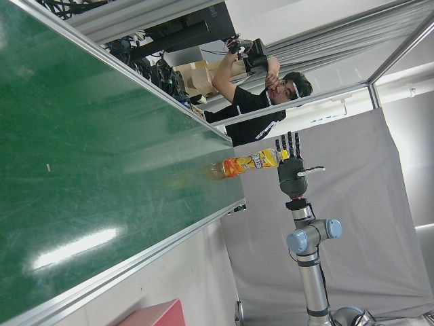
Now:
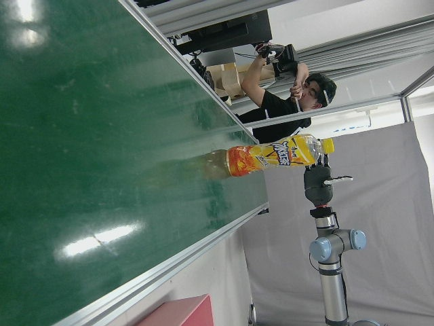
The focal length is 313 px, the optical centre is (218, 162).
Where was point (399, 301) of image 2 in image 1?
[381, 285]
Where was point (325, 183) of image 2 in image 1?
[298, 174]
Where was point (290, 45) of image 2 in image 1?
[258, 40]
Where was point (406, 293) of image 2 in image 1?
[386, 276]
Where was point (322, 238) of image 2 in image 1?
[298, 230]
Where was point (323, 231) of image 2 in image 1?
[300, 223]
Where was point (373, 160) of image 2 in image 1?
[345, 148]
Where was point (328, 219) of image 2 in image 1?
[304, 210]
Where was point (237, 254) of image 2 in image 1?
[219, 253]
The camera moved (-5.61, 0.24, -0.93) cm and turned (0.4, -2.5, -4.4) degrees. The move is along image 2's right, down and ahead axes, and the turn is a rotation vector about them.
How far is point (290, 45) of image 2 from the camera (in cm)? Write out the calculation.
Match in image 1: (258, 40)
Lens distortion: small
Corrected for the turn = (258, 40) rotated by (-0.4, 2.5, 4.4) degrees = (281, 46)
Parallax in x = 281 - 290 = -9 px, too small to triangulate
Estimated depth ≈ 193.1 cm
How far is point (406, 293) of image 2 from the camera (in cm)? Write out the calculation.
Match in image 1: (386, 276)
Lens distortion: small
Corrected for the turn = (386, 276) rotated by (-0.4, 2.5, 4.4) degrees = (395, 295)
Parallax in x = 395 - 406 = -11 px
Pixels from centre = 395 - 218 = 177 px
Depth = (focal length × move right - pixels from centre × move ahead) / parallax = (313 × (-5.61) - 177 × (-0.93)) / (-11) = (-1755.93 - (-164.61)) / (-11) = -1591.32 / (-11) = 144.7 cm
